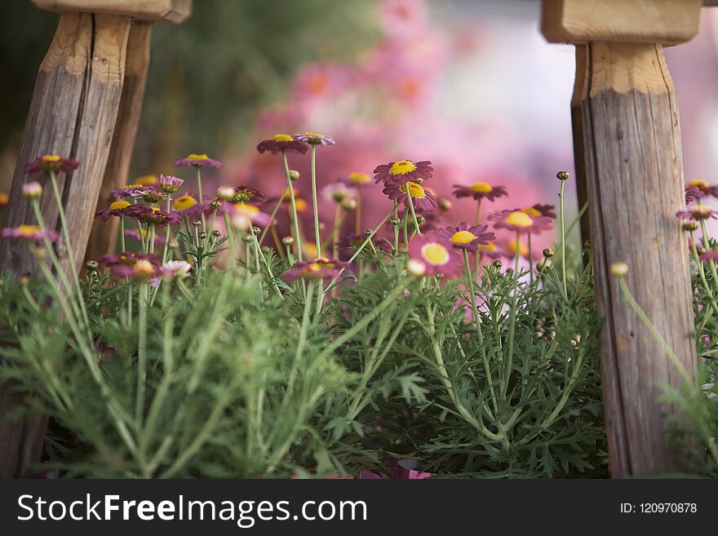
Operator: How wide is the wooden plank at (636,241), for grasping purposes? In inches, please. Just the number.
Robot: 2.3
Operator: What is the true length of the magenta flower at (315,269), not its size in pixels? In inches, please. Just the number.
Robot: 1.6
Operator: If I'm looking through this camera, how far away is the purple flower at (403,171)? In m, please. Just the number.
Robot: 0.681
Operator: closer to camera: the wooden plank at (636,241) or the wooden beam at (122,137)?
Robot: wooden plank
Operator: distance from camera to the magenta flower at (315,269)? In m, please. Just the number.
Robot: 0.605
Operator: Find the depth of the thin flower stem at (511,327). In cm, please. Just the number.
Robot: 65.9
